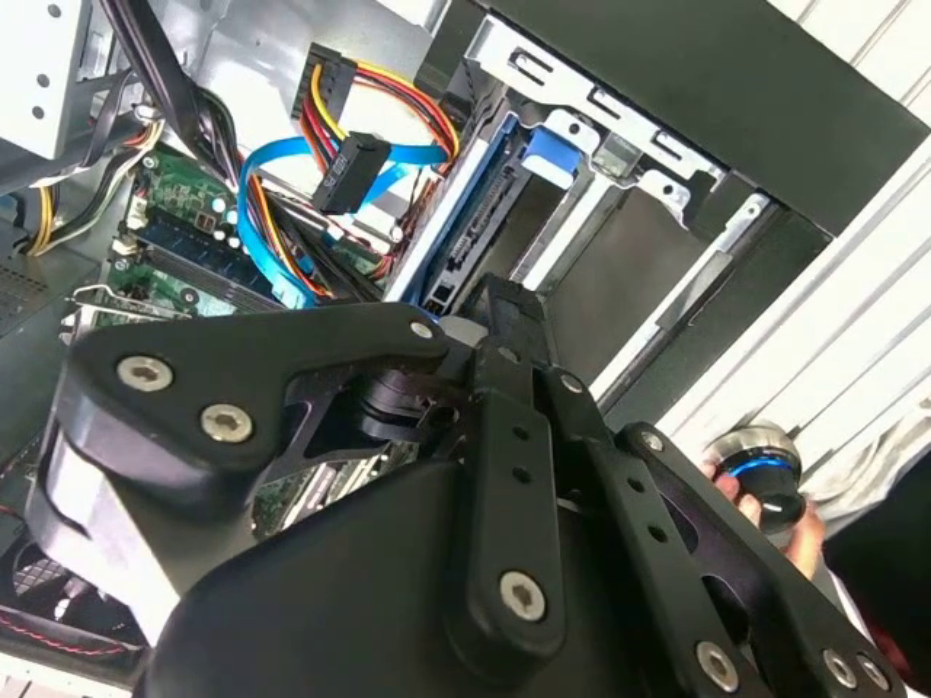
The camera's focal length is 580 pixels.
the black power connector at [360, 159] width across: 1.2cm.
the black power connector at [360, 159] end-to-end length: 2.4cm.
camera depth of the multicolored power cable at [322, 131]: 17.2cm.
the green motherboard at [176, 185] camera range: 32.9cm.
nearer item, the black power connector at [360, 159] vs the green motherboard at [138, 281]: The black power connector.
